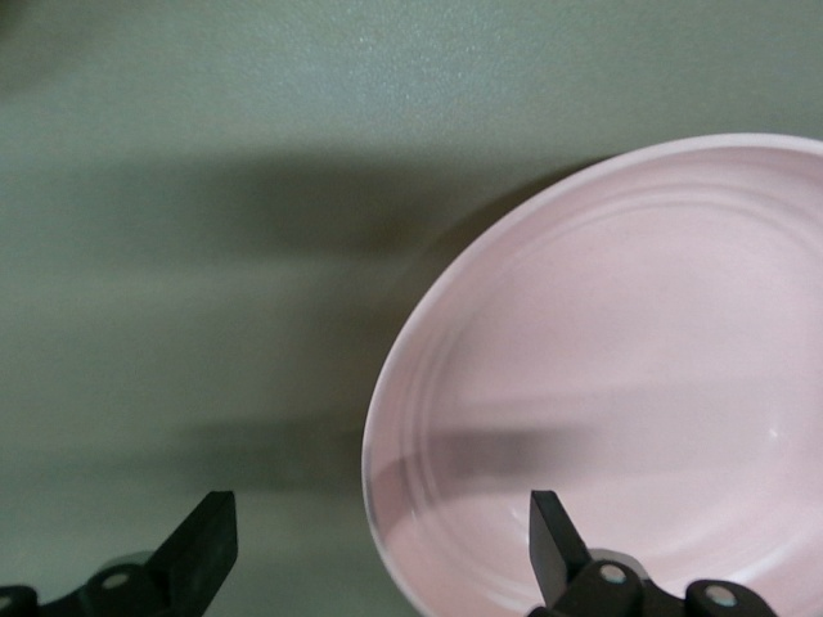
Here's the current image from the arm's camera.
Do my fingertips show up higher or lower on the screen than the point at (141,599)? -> higher
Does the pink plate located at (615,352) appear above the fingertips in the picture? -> yes
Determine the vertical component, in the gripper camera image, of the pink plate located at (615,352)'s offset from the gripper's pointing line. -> up by 0.050 metres
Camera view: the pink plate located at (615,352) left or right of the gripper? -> right
